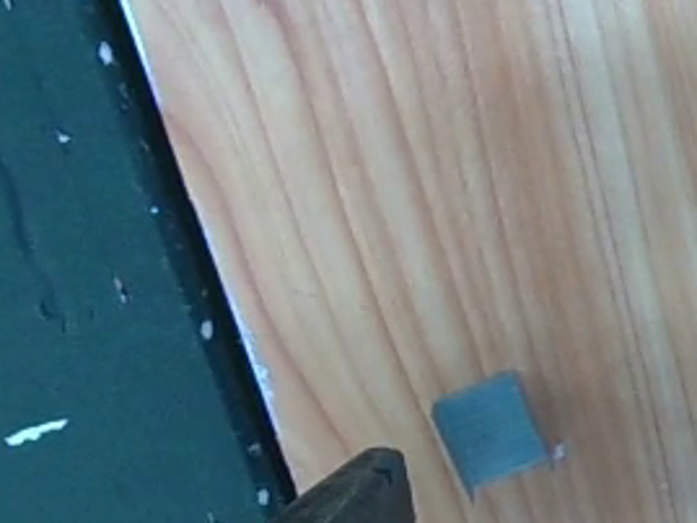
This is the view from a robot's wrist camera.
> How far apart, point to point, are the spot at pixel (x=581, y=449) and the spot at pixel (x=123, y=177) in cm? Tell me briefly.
Looks like 7.3 centimetres.
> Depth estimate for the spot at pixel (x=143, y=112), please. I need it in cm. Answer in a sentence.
It's 15.4 centimetres away.
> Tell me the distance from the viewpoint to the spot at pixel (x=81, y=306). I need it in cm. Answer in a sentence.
That's 16.0 centimetres.
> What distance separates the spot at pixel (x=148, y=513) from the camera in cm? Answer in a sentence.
The camera is 16.7 centimetres from the spot at pixel (x=148, y=513).
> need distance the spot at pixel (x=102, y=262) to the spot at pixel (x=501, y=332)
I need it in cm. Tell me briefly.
approx 5.4 centimetres
